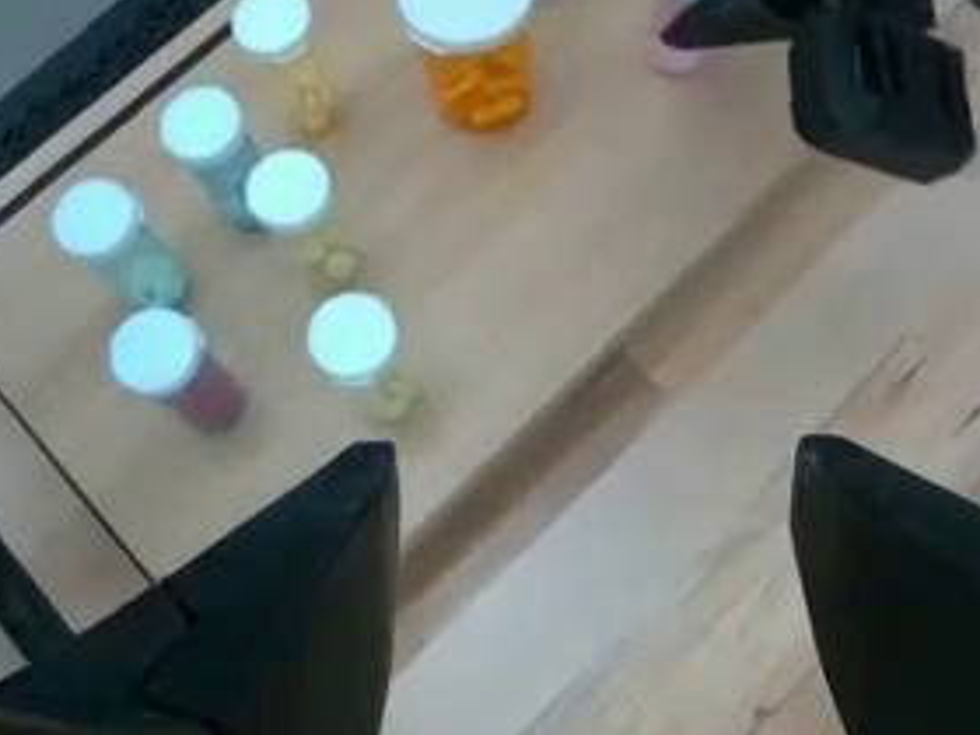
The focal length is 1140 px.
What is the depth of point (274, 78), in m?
0.425
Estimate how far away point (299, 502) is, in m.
0.091
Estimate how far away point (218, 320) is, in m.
0.408
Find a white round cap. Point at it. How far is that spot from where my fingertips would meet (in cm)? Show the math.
Where the fingertips would meet: pixel (595, 493), depth ≈ 11.0 cm
White round cap: pixel (155, 351), depth ≈ 33.8 cm
Forward = object depth − fingertip depth = 33.8 − 11.0 = 22.8 cm
Right of the fingertips ≈ -11.0 cm
Down from the fingertips ≈ -0.2 cm
Straight-line distance = √(forward² + right² + down²) = √(22.8² + (-11.0)² + (-0.2)²) = 25.3 cm
